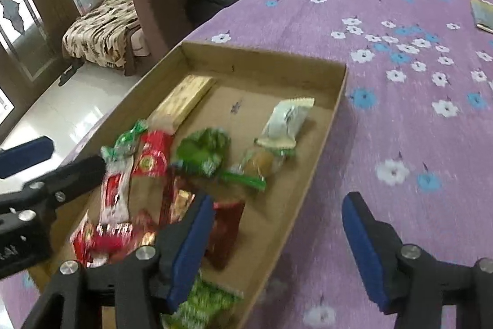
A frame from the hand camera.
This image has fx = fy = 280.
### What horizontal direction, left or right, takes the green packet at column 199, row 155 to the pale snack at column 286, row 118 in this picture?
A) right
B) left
A

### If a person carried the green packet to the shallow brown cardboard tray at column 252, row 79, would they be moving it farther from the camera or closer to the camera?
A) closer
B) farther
B

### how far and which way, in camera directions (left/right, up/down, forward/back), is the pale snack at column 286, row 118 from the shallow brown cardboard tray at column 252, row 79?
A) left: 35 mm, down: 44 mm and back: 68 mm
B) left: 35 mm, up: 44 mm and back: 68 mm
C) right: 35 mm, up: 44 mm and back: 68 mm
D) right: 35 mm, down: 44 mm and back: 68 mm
D

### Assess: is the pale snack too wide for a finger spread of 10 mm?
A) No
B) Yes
B

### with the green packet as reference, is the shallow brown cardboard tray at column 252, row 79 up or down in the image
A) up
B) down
A

